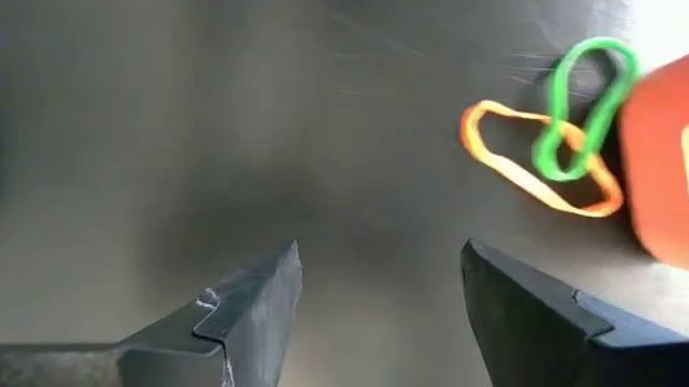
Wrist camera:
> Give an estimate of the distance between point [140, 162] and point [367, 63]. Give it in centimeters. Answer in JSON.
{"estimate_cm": 9.5}
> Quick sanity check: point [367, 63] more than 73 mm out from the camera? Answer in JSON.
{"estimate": true}
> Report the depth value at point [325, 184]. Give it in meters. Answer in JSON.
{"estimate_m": 0.160}
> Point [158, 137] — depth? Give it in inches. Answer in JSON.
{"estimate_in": 5.9}
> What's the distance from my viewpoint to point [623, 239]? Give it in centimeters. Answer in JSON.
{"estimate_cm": 18.1}
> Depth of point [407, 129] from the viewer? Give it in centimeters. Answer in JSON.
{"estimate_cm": 16.5}
